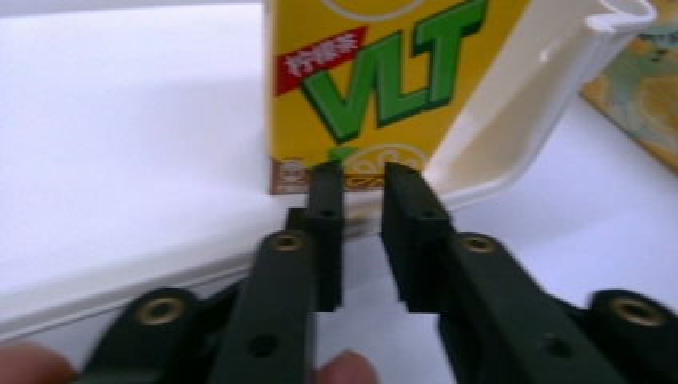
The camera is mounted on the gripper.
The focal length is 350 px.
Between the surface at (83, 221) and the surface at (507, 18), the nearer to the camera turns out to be the surface at (507, 18).
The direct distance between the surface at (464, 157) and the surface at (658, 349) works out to 4.3 in.
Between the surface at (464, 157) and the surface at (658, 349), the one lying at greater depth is the surface at (464, 157).
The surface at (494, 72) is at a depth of 6.5 in.
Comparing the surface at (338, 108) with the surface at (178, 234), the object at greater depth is the surface at (178, 234).
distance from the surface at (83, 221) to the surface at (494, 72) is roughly 7.3 in
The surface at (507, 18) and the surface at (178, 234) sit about 4.9 in from each other.
